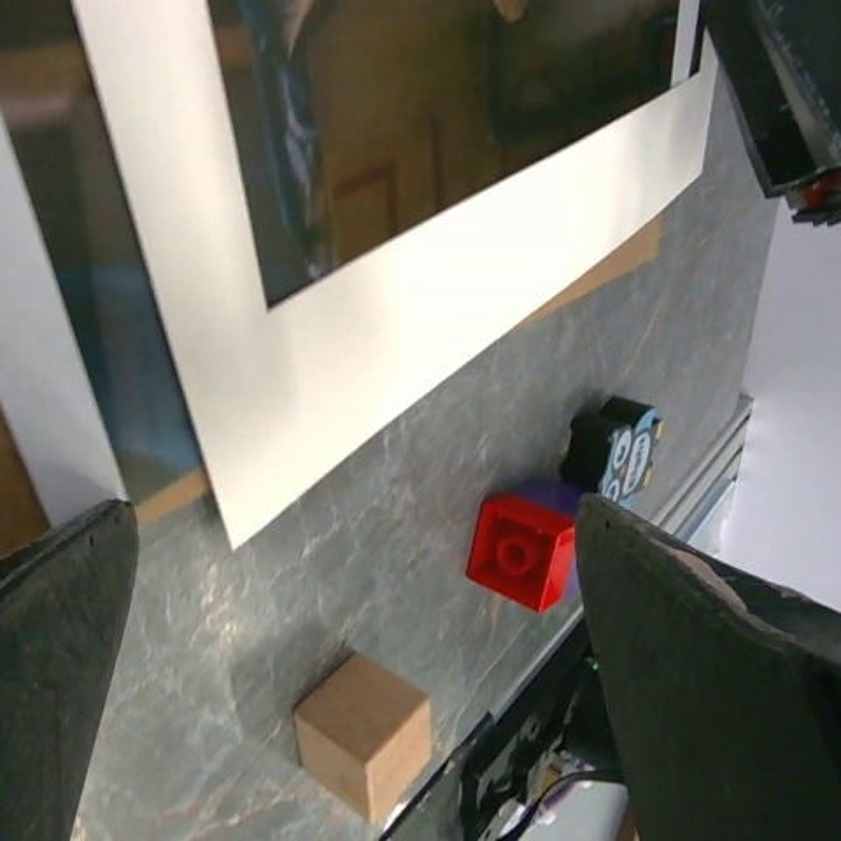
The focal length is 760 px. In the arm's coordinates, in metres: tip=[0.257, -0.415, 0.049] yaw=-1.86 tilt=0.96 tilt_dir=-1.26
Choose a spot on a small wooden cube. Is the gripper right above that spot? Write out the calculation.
Small wooden cube: pixel (363, 719)
Spot straight below the gripper: (229, 465)
Offset right in the picture ~ 0.031 m
Offset up in the picture ~ -0.090 m
Picture right, in the arm's axes = (cos(yaw), sin(yaw)) = (cos(-1.86), sin(-1.86)) = (-0.285, -0.958)
Picture up, in the arm's axes = (-sin(yaw), cos(yaw)) = (0.958, -0.285)
Move = offset right * picture right + offset up * picture up = 0.031 * (-0.285, -0.958) + (-0.090) * (0.958, -0.285) = (-0.095, -0.004) m
Target = tip + move = (0.257, -0.415) + (-0.095, -0.004) = (0.162, -0.419) m
Distance to move = sqrt((-0.095)**2 + (-0.004)**2) = 0.095 m
Lined up (within 0.02 m)? 0.095 >= 0.02, so no
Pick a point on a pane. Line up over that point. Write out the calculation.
Pane: pixel (42, 34)
Spot straight below the gripper: (229, 465)
Offset right in the picture ~ -0.032 m
Offset up in the picture ~ 0.086 m
Picture right, in the arm's axes = (cos(yaw), sin(yaw)) = (cos(-1.86), sin(-1.86)) = (-0.285, -0.958)
Picture up, in the arm's axes = (-sin(yaw), cos(yaw)) = (0.958, -0.285)
Move = offset right * picture right + offset up * picture up = -0.032 * (-0.285, -0.958) + 0.086 * (0.958, -0.285) = (0.092, 0.006) m
Target = tip + move = (0.257, -0.415) + (0.092, 0.006) = (0.349, -0.409) m
Distance to move = sqrt(0.092**2 + 0.006**2) = 0.092 m
Lined up before moving (within 0.02 m)? 0.092 >= 0.02, so no
